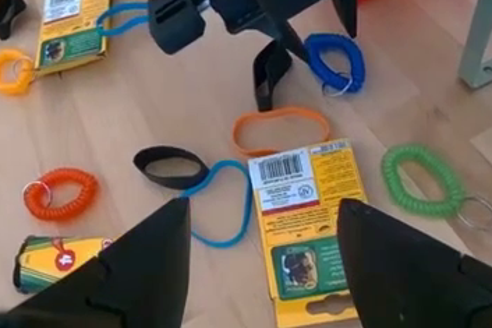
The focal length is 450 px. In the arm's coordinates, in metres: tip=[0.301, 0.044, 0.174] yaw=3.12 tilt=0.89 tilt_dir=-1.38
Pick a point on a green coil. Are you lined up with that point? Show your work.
Green coil: at (424, 184)
Going straight down, the gripper lands at: (323, 317)
Error right in the picture ≈ 0.071 m
Error up in the picture ≈ 0.081 m
Picture right, in the arm's axes = (cos(yaw), sin(yaw)) = (cos(3.12), sin(3.12)) = (-1.000, 0.022)
Picture up, in the arm's axes = (-sin(yaw), cos(yaw)) = (-0.022, -1.000)
Move = error right * picture right + error up * picture up = 0.071 * (-1.000, 0.022) + 0.081 * (-0.022, -1.000) = (-0.073, -0.079) m
Target = tip + move = (0.301, 0.044) + (-0.073, -0.079) = (0.228, -0.035) m
Length of the move = sqrt((-0.073)^2 + (-0.079)^2) = 0.108 m
Lined up (within 0.02 m)? 0.108 >= 0.02, so no
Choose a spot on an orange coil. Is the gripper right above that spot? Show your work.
Orange coil: at (60, 196)
Going straight down, the gripper lands at: (323, 317)
Error right in the picture ≈ -0.193 m
Error up in the picture ≈ 0.095 m
Picture right, in the arm's axes = (cos(yaw), sin(yaw)) = (cos(3.12), sin(3.12)) = (-1.000, 0.022)
Picture up, in the arm's axes = (-sin(yaw), cos(yaw)) = (-0.022, -1.000)
Move = error right * picture right + error up * picture up = -0.193 * (-1.000, 0.022) + 0.095 * (-0.022, -1.000) = (0.191, -0.099) m
Target = tip + move = (0.301, 0.044) + (0.191, -0.099) = (0.492, -0.055) m
Length of the move = sqrt(0.191^2 + (-0.099)^2) = 0.215 m
Lined up (within 0.02 m)? 0.215 >= 0.02, so no
